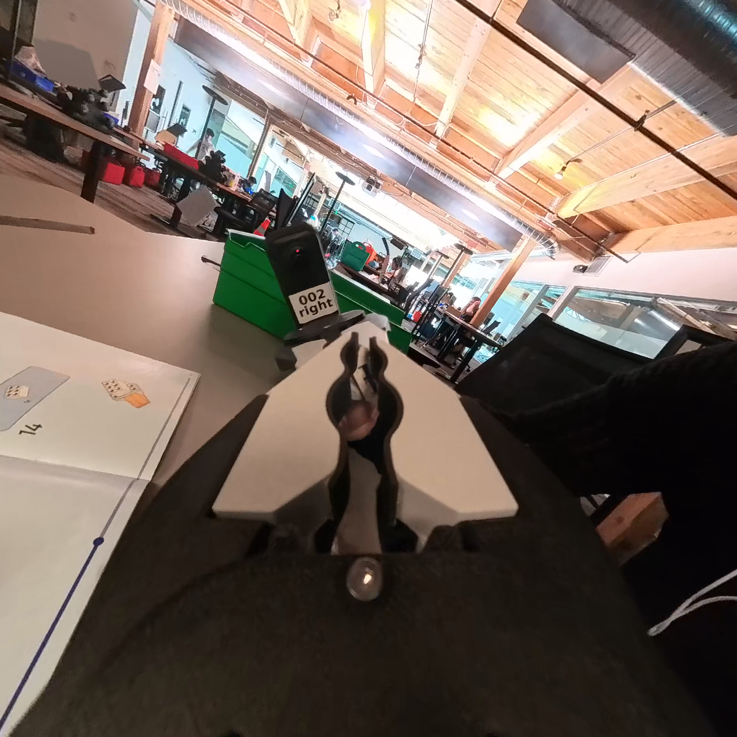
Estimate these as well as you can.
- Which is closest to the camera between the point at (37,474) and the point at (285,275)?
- The point at (37,474) is nearer.
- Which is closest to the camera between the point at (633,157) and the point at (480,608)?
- The point at (480,608) is nearer.
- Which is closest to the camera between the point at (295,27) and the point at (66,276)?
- The point at (66,276) is nearer.
